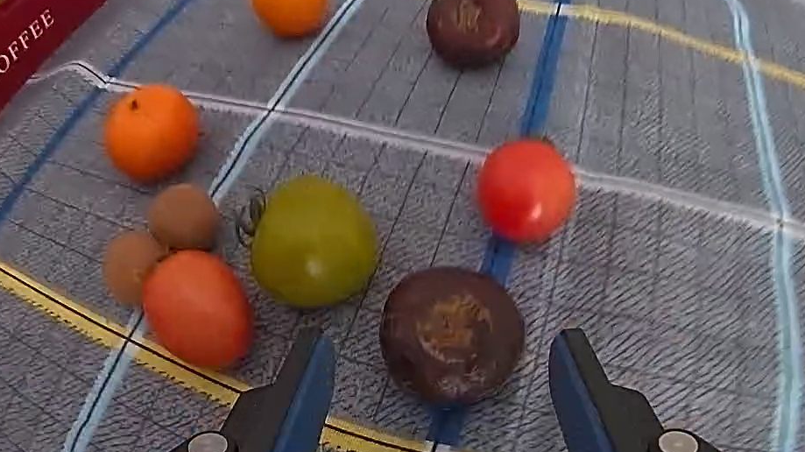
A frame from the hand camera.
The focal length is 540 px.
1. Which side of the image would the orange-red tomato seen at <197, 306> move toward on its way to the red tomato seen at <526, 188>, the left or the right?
right
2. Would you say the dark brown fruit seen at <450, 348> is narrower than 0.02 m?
no
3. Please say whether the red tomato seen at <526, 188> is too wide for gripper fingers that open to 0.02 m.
yes
